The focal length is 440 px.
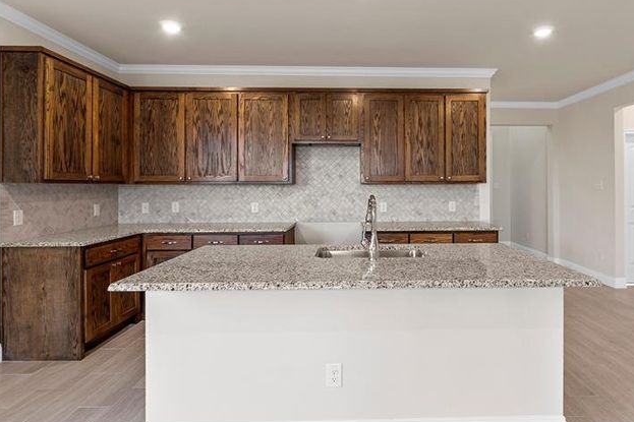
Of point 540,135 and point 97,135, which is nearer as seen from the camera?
point 97,135

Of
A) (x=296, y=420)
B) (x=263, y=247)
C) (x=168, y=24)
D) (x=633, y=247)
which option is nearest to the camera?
(x=296, y=420)

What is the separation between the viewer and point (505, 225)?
28.5 ft

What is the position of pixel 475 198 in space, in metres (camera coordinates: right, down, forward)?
(1.81, -0.14, 4.85)

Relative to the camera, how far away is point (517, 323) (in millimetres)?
2173

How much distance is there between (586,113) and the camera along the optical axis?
18.8ft

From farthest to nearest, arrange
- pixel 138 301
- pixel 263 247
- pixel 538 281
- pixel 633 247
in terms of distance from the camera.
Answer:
1. pixel 633 247
2. pixel 138 301
3. pixel 263 247
4. pixel 538 281

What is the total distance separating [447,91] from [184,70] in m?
2.85

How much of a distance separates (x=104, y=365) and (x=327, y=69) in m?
3.37

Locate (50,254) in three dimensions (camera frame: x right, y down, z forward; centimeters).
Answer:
(-196, 31, 349)

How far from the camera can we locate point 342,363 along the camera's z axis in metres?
2.24

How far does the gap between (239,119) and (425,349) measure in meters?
3.22

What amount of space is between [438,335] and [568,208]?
522 cm

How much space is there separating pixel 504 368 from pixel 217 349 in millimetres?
1428

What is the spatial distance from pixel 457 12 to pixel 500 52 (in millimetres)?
1170

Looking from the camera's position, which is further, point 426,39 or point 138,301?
point 138,301

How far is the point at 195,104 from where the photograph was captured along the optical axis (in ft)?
15.3

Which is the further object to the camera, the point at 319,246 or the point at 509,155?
the point at 509,155

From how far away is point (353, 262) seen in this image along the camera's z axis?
7.69 feet

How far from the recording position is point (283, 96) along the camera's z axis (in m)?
4.56

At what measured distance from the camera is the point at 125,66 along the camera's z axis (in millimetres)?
4910

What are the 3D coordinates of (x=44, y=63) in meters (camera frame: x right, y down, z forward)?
(-1.99, -1.09, 3.36)

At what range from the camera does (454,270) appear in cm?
209
